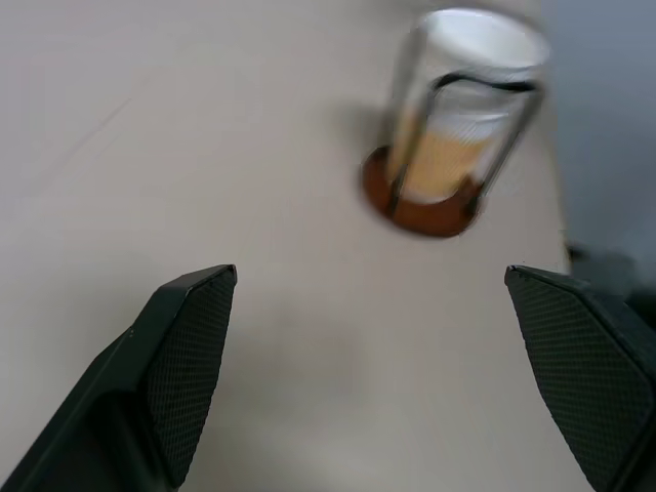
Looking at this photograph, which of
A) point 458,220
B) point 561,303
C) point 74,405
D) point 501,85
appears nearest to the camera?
point 74,405

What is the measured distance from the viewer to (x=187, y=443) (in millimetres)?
72

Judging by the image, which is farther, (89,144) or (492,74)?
(89,144)

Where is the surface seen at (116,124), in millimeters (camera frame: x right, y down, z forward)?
(-180, -105, 341)

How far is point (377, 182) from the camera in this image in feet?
1.068

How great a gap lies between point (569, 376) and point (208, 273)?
0.252ft

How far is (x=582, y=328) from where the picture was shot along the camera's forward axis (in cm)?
7.2

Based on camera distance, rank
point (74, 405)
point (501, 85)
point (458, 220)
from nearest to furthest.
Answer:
point (74, 405) < point (501, 85) < point (458, 220)

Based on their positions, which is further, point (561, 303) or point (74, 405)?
point (561, 303)

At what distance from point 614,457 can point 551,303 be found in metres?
0.029

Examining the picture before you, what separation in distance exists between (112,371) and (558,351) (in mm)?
81

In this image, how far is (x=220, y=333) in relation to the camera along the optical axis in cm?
9.2

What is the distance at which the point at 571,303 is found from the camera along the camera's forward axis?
7.6cm

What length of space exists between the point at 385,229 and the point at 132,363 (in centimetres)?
26.6

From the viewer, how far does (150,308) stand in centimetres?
7.2

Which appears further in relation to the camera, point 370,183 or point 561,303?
point 370,183

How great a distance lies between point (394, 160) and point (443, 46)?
0.090 m

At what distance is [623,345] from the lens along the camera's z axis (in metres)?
0.063

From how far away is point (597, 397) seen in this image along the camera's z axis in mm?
68

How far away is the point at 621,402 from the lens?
6.3 cm

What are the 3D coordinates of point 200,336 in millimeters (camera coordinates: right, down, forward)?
(-25, 17, 78)

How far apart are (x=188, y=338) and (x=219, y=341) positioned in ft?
0.066

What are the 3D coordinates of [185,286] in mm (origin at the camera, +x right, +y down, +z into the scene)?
(-27, 7, 78)
